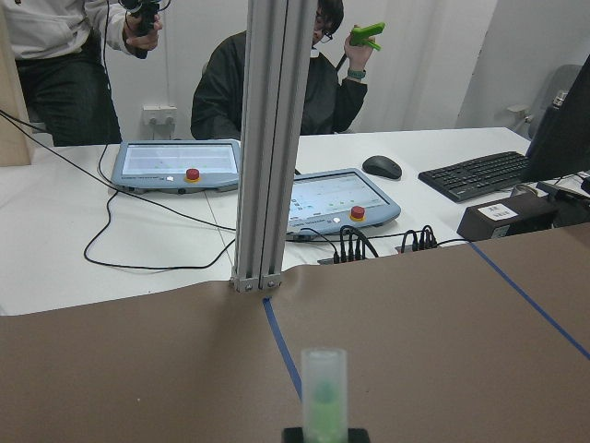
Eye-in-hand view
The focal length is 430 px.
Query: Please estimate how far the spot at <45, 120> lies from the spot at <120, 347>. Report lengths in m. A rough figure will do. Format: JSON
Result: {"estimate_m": 1.00}
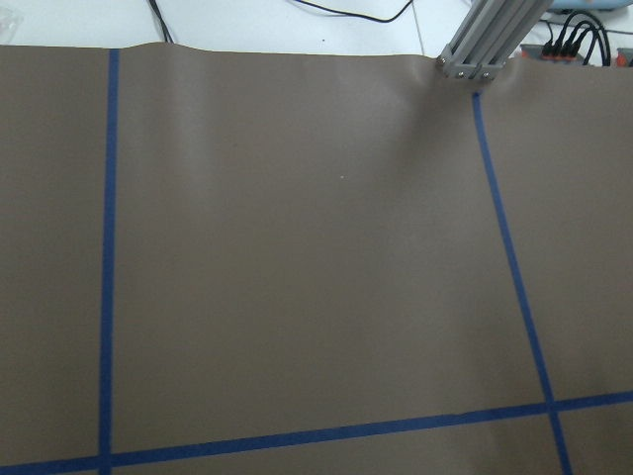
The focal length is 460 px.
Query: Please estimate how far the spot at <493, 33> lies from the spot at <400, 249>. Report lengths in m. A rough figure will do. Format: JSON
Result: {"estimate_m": 0.24}
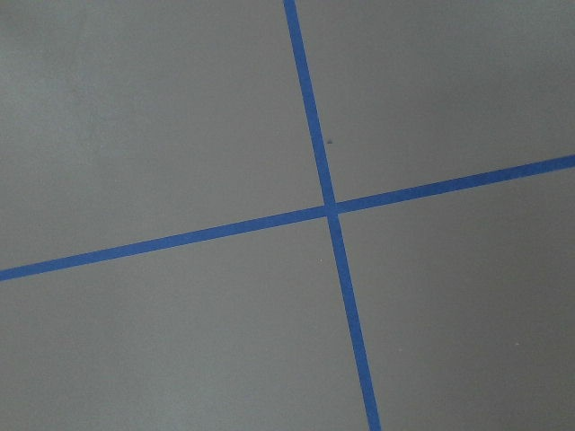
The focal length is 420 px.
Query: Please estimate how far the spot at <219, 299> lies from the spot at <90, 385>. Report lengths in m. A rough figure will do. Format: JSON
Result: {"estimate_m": 0.15}
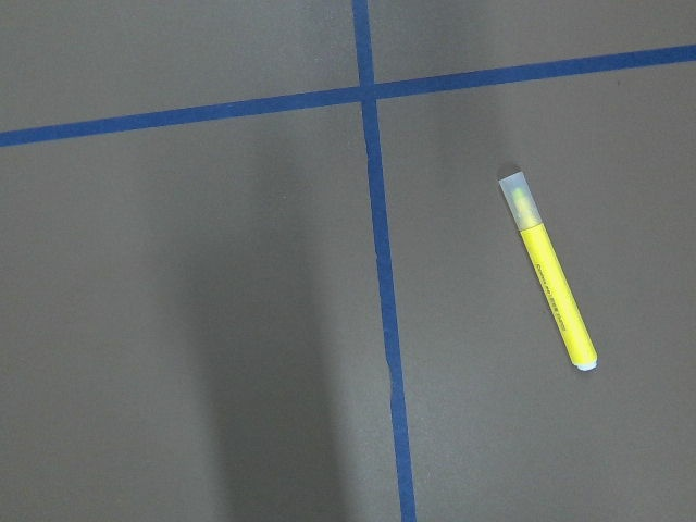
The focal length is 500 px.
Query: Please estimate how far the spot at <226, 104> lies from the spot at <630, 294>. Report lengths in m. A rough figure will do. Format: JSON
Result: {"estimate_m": 0.30}
